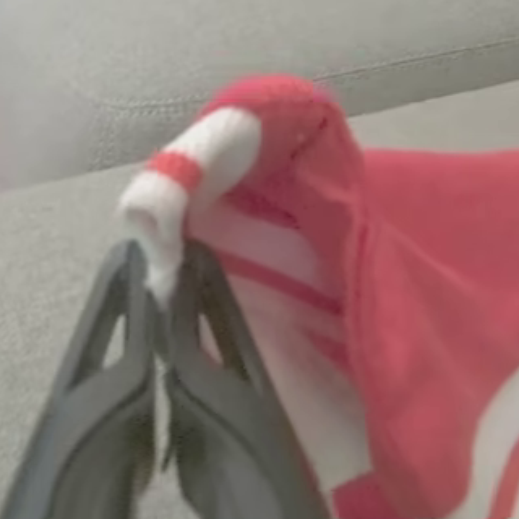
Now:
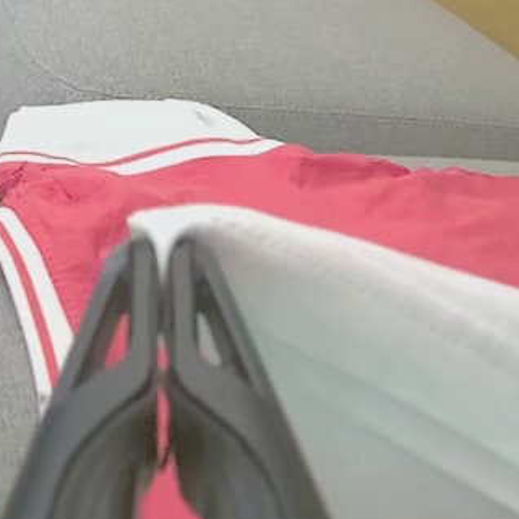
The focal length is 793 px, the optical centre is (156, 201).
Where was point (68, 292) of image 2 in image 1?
hidden
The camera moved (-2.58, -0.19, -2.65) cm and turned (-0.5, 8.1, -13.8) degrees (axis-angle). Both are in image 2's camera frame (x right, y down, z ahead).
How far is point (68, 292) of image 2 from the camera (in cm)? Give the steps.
Same point in image 1: hidden, so can't triangulate
Estimated depth ≈ 25.6 cm
